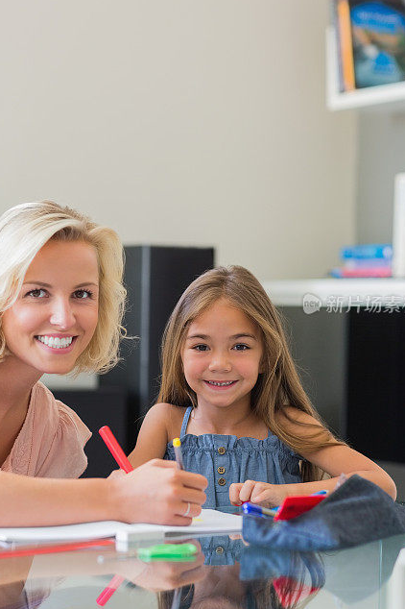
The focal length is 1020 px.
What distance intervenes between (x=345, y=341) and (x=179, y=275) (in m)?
0.53

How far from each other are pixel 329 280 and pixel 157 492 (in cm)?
204

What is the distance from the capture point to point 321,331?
2.93 meters

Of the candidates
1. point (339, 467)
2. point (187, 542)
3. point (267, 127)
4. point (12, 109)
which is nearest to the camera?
point (187, 542)

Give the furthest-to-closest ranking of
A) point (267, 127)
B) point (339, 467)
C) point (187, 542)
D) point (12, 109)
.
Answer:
point (267, 127) → point (12, 109) → point (339, 467) → point (187, 542)

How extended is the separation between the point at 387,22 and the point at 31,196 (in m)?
1.21

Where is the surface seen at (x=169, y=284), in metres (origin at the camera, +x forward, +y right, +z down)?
(2.71, -0.09, -0.05)

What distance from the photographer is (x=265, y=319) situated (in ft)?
5.00

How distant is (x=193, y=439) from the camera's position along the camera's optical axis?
5.04ft

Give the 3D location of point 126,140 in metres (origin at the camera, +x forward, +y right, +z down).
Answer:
(2.99, -0.22, -0.48)

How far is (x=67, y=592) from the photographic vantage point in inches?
27.8

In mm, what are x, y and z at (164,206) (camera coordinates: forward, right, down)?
(3068, -114, -295)

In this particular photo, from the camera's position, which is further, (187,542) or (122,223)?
(122,223)

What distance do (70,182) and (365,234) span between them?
108cm

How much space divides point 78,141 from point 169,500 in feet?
6.71

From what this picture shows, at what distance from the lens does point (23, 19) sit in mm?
2796

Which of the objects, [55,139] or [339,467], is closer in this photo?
[339,467]

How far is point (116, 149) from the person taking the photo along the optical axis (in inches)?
117

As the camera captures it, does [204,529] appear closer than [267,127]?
Yes

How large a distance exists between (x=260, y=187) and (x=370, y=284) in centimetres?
62

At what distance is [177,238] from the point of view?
10.2 feet

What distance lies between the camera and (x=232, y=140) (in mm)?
3205

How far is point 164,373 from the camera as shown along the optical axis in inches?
62.8
